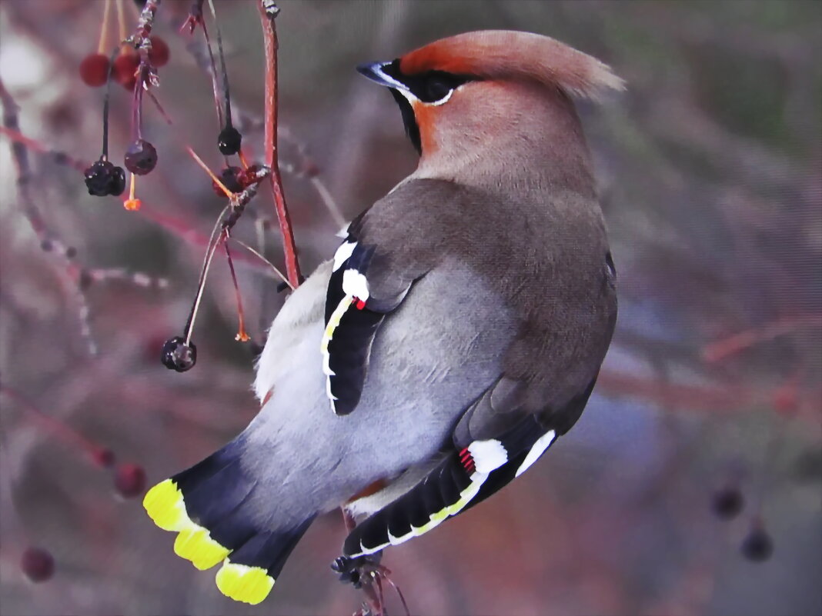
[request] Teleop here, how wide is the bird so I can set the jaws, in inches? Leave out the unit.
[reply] 2.9
